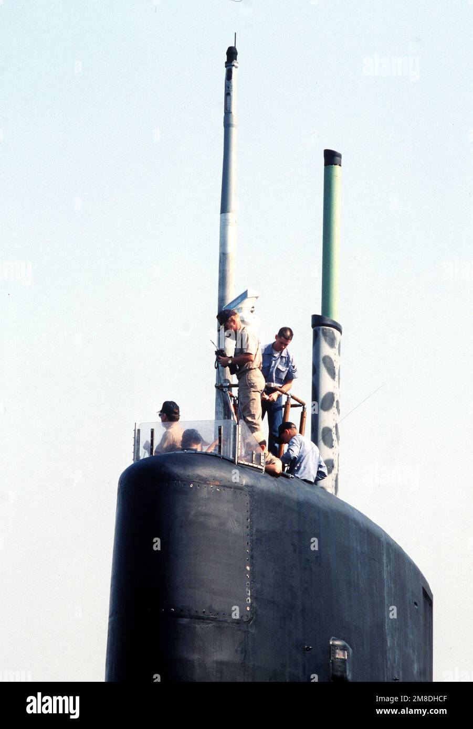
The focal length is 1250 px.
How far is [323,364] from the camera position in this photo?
17.1 m

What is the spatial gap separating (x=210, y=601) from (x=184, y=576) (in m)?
0.30

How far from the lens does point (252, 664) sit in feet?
34.9

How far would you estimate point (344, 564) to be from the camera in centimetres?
1220

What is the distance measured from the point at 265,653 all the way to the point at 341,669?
118cm

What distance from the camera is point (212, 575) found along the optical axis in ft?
34.8

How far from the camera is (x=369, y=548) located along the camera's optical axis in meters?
13.0

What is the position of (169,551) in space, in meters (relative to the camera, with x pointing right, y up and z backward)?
(-0.57, -1.59, -10.64)

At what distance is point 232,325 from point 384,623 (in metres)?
3.61

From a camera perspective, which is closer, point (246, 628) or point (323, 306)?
point (246, 628)

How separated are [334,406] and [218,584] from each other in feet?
22.4

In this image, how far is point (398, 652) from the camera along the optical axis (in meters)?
13.9

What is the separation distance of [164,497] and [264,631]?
1446 millimetres

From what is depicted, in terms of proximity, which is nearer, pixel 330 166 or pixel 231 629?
pixel 231 629

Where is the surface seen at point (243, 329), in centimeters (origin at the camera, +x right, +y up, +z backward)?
(7, 35, -1262)

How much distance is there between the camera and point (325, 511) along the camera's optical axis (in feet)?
39.6

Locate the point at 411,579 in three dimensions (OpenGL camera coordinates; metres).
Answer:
(2.11, -2.58, -15.00)

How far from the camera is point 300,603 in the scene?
445 inches

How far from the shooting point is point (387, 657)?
13.3 meters

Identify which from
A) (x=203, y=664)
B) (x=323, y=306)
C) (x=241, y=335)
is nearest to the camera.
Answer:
(x=203, y=664)

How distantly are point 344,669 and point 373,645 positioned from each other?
3.74 ft

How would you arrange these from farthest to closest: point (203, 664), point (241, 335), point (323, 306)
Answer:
point (323, 306) > point (241, 335) > point (203, 664)
